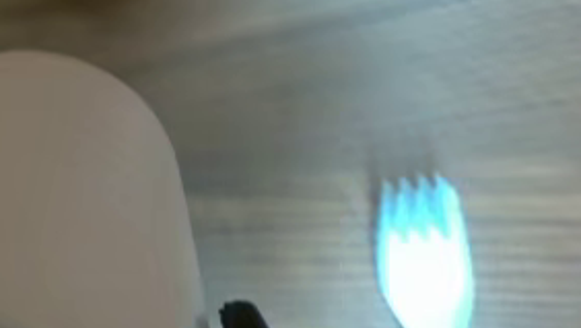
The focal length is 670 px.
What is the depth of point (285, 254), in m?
0.210
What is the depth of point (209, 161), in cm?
20.4
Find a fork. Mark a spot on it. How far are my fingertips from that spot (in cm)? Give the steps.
Where the fingertips would meet: at (203, 325), depth ~ 9.5 cm
Fork: at (425, 269), depth ~ 20.2 cm
Forward = object depth - fingertip depth = 20.2 - 9.5 = 10.7 cm
Right of the fingertips ~ 6.6 cm
Down from the fingertips ~ 2.1 cm
Total distance = sqrt(forward**2 + right**2 + down**2) = sqrt(10.7**2 + 6.6**2 + 2.1**2) = 12.7 cm
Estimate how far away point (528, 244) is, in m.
0.204
